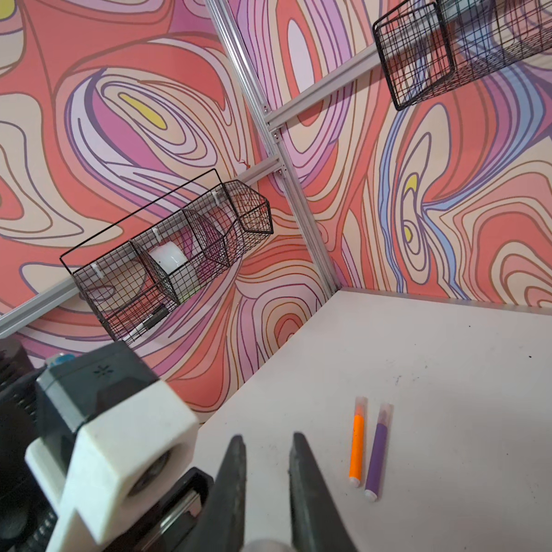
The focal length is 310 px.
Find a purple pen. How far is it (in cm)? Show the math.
Pixel: (377, 457)
Opposite edges: (370, 500), (386, 403)
Apparent size = sqrt((386 - 370)^2 + (500 - 403)^2) = 98 px
Physical size ≈ 13.5 cm
Depth = focal length * physical size / apparent size = 310 * 13.5 / 98 = 42.7 cm
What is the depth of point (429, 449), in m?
0.41
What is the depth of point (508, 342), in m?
0.48
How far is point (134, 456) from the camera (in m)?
0.09
